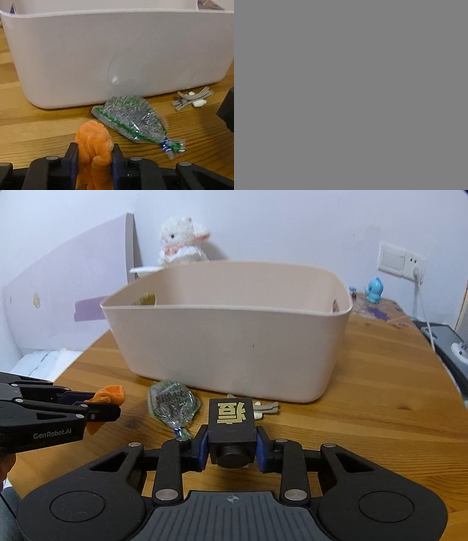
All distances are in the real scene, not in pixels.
Query: Tell me how far it is between the point at (198, 124) and the point at (17, 56). Round it.
Result: 20 cm.
Query: Does the point at (17, 56) appear closer to the camera than the point at (198, 124) in this picture? (yes/no)
Result: Yes.
Query: From the camera, how far is the point at (74, 16)? Round it.
Result: 16 cm.
Query: Estimate the camera's range to the point at (105, 48). Round it.
Result: 19 cm.
Query: What's the difference between how far the point at (171, 31) is and how far the point at (84, 139) is from the camera? Round it.
Result: 5 cm.
Query: Quick one: depth of the point at (67, 178)? Round it.
Result: 10 cm.
